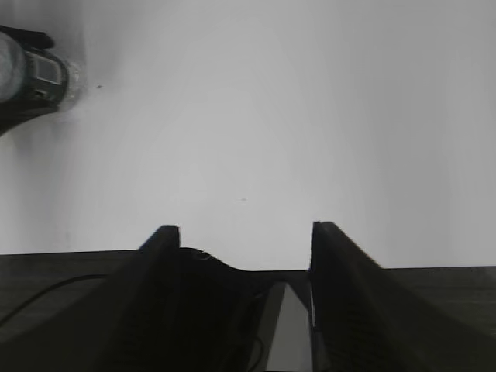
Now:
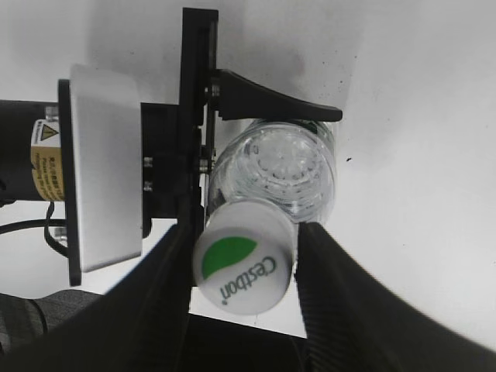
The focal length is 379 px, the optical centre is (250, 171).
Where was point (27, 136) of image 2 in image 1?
out of view
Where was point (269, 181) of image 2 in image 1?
out of view
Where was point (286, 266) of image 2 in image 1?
moved
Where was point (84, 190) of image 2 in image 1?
out of view
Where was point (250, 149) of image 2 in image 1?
out of view
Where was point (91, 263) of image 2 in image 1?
out of view
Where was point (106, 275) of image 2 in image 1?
out of view
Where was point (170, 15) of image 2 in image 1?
out of view
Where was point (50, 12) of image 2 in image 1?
out of view
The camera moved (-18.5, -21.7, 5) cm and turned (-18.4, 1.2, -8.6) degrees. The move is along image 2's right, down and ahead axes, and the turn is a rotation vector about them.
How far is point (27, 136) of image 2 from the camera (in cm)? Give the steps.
Same point in image 1: out of view, so can't triangulate
Depth by eye ≈ 18.7 cm
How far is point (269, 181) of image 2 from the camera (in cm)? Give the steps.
Same point in image 1: out of view, so can't triangulate
Depth by eye ≈ 17.9 cm
